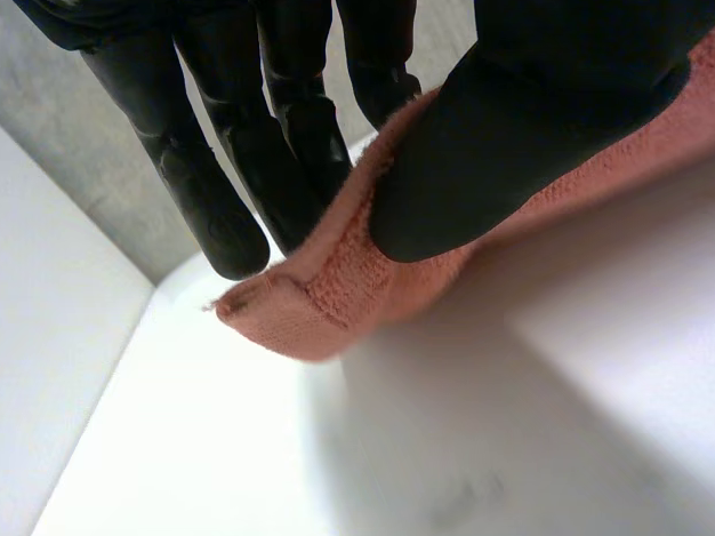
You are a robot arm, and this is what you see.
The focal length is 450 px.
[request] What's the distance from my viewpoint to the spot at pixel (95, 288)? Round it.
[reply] approx. 52 cm
